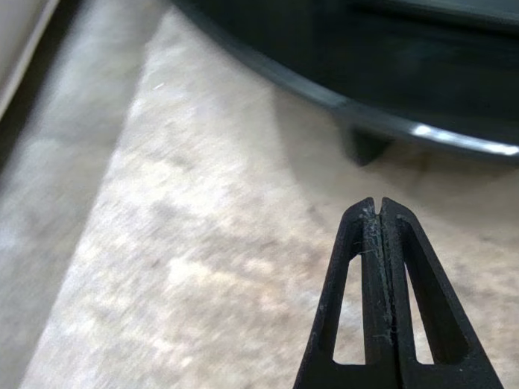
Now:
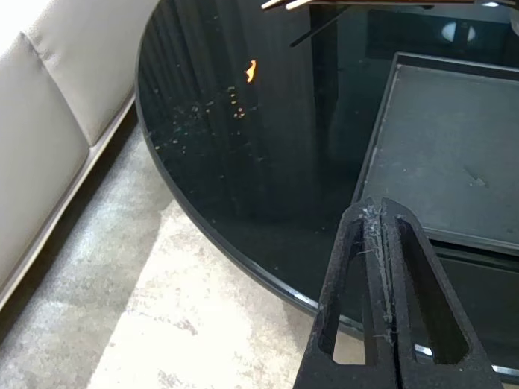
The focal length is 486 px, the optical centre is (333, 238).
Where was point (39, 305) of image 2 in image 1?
[28, 143]
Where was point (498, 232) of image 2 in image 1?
[510, 10]
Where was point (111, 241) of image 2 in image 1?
[95, 77]
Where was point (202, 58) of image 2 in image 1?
out of view
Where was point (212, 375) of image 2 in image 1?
[210, 208]
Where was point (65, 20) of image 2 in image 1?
out of view
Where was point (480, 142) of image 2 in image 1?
out of view
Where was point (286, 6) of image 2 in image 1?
out of view
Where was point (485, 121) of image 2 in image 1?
out of view
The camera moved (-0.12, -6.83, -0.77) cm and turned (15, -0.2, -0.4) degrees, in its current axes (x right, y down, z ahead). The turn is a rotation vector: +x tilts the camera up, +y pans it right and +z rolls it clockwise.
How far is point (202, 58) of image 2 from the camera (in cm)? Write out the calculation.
Match in image 1: out of view, so can't triangulate
Depth ~ 56.7 cm
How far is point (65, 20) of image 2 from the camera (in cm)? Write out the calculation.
Match in image 1: out of view, so can't triangulate
Depth ~ 75.4 cm
